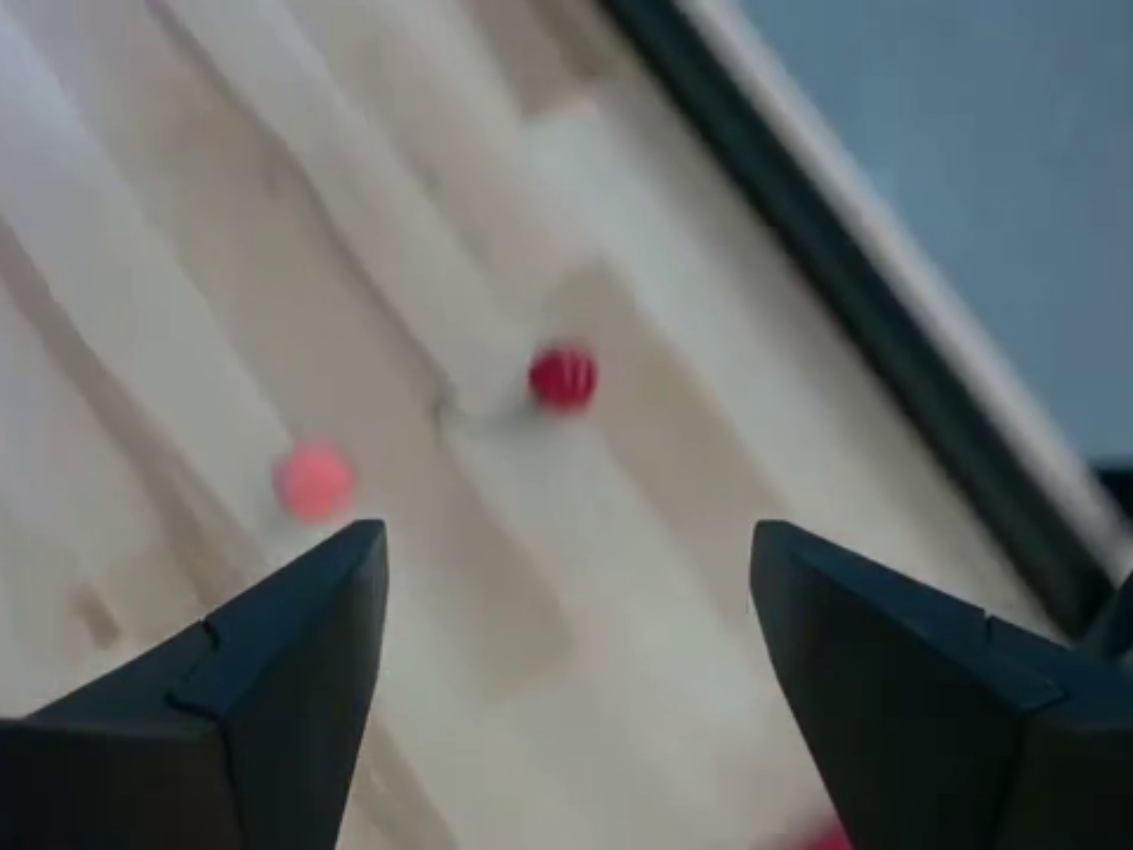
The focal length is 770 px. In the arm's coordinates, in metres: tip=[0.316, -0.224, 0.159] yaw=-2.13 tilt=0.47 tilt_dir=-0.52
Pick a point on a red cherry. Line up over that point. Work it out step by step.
Red cherry: at (565, 369)
Where the gripper would land: (557, 526)
Error right in the image ≈ 0.002 m
Error up in the image ≈ 0.054 m
Image right, in the arm's axes = (cos(yaw), sin(yaw)) = (cos(-2.13), sin(-2.13)) = (-0.531, -0.848)
Image up, in the arm's axes = (-sin(yaw), cos(yaw)) = (0.848, -0.531)
Move = error right · image right + error up · image up = 0.002 · (-0.531, -0.848) + 0.054 · (0.848, -0.531) = (0.045, -0.030) m
Target = tip + move = (0.316, -0.224) + (0.045, -0.030) = (0.361, -0.254) m
Distance to move = √(0.045² + (-0.030)²) = 0.054 m
Lined up before the move (within 0.02 m)? 0.054 ≥ 0.02, so no
